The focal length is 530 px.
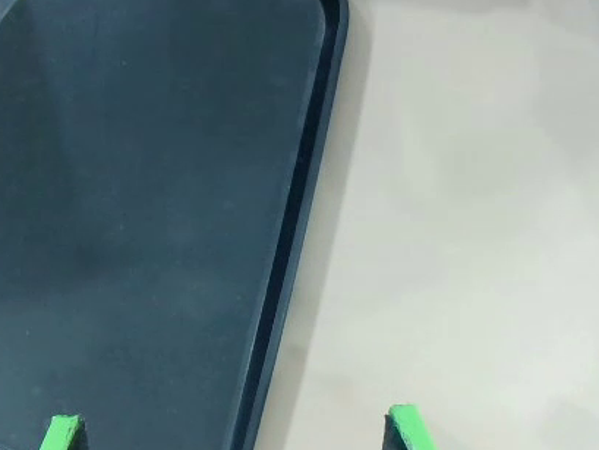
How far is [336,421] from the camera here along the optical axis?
0.244 m

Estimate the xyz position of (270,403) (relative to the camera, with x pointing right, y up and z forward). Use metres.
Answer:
(-0.013, -0.088, 0.250)

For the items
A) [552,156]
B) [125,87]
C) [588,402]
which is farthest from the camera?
[125,87]

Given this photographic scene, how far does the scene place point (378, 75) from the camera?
27.4cm

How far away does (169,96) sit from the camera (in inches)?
11.33

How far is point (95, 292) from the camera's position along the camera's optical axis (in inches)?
10.70

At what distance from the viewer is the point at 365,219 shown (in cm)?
26.0

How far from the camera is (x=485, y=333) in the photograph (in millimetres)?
241

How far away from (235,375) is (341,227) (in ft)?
0.295

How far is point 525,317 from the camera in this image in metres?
0.239

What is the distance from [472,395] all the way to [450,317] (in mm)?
39

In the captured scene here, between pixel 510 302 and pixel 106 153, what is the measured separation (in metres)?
0.230

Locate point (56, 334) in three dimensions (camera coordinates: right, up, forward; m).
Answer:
(-0.136, -0.060, 0.271)

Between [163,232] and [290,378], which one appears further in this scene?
[163,232]

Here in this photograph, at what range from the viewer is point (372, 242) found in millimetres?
258

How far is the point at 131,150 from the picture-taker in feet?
0.935

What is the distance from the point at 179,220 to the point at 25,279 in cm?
10.3

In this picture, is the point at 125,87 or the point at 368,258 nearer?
the point at 368,258

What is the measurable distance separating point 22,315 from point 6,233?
53 mm

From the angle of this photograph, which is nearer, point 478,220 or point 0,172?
point 478,220

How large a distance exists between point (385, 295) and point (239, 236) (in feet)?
0.256

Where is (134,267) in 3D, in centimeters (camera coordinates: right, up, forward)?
(-8.8, -2.2, 27.1)

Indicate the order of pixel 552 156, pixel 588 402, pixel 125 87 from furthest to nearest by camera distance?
pixel 125 87, pixel 552 156, pixel 588 402
